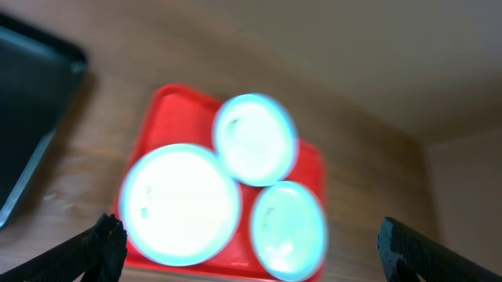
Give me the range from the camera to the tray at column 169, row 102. I'd estimate 17.5 inches.
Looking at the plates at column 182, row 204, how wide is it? It's about 7.0 inches across.
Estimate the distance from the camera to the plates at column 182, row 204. Roughly 15.8 inches from the viewpoint.
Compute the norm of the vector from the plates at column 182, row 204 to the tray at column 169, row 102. I'd say 7.0 inches.
